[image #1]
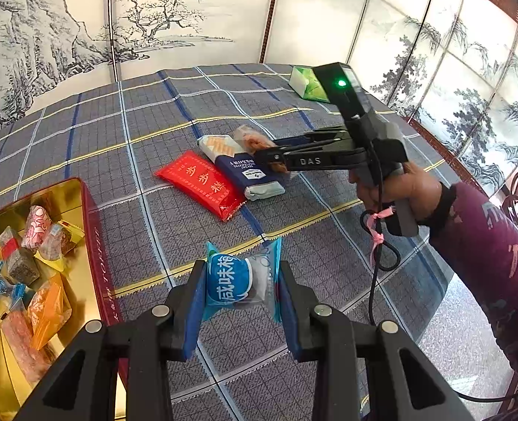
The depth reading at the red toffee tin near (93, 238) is 16.5 centimetres.
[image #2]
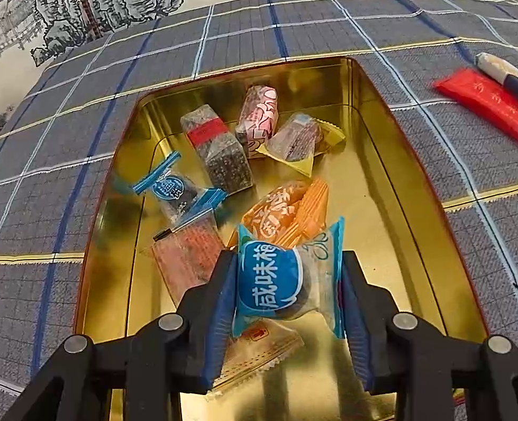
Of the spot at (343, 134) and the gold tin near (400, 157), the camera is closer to the gold tin near (400, 157).
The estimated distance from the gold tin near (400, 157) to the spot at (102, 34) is 73.8 centimetres.
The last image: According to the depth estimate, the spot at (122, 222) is 19.8 centimetres from the camera.
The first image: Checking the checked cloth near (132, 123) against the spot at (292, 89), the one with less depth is the checked cloth near (132, 123).
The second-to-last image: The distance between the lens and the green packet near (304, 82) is 45.0 centimetres.
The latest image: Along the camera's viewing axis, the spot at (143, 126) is 24.2 centimetres out.
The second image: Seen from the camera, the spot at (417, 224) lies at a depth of 16.6 centimetres.
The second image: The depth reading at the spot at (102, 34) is 61.7 centimetres.
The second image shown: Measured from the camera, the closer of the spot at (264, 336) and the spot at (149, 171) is the spot at (264, 336).
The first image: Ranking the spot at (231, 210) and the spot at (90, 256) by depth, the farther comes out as the spot at (231, 210).
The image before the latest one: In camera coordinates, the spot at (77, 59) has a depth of 37.7 centimetres.
